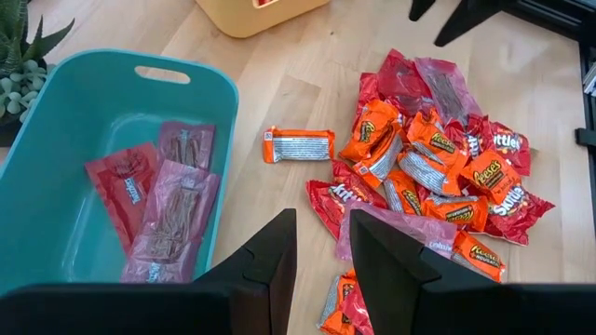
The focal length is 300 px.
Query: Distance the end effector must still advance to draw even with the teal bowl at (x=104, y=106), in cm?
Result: 18.9 cm.
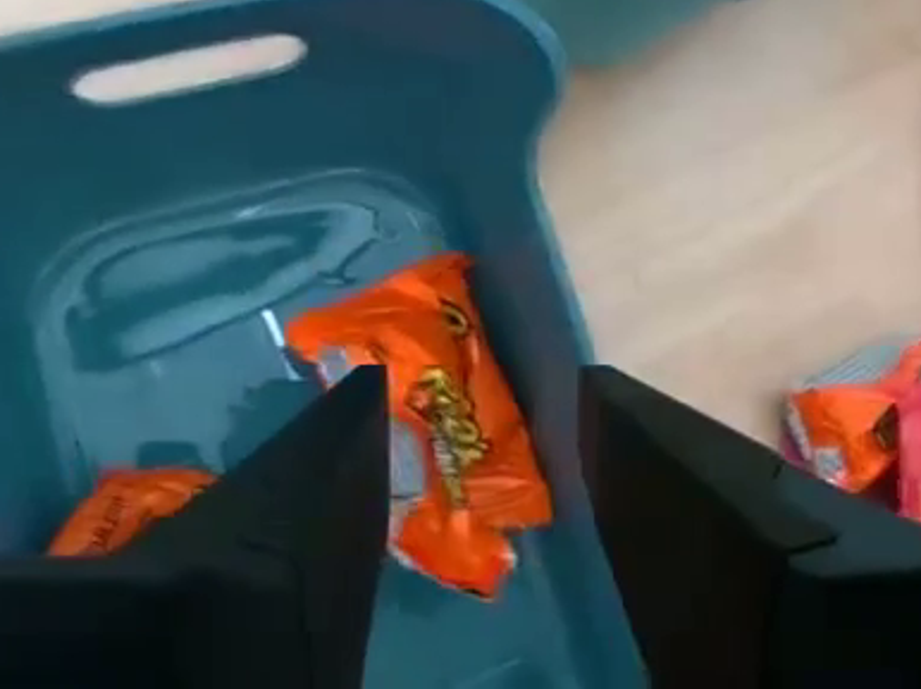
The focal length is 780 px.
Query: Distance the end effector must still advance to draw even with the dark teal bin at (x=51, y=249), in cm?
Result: 9.0 cm.
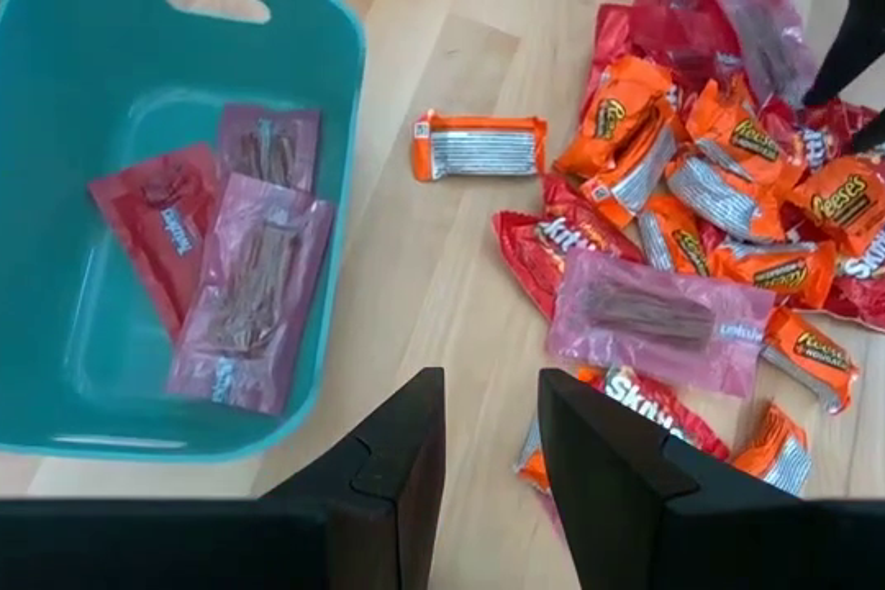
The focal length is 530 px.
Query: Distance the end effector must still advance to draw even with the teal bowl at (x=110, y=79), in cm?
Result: 18.8 cm.
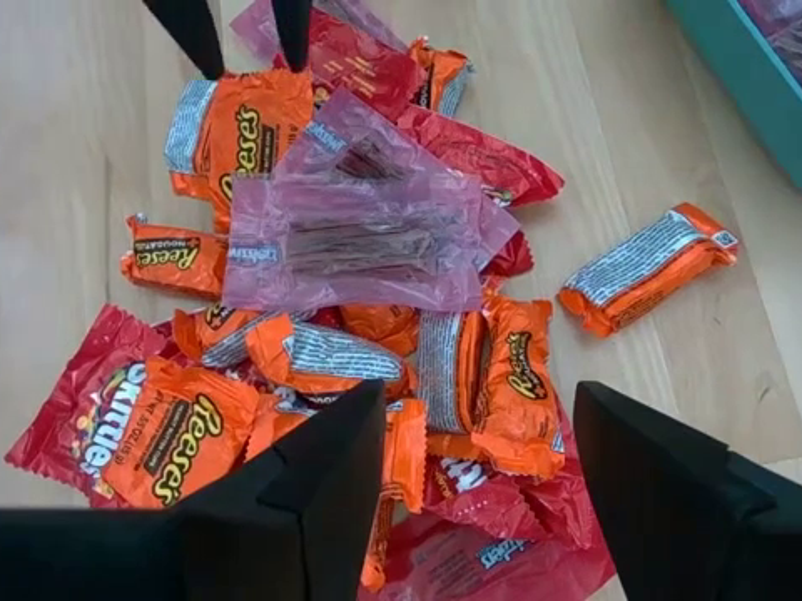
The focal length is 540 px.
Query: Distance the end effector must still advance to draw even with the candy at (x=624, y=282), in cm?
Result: 12.1 cm.
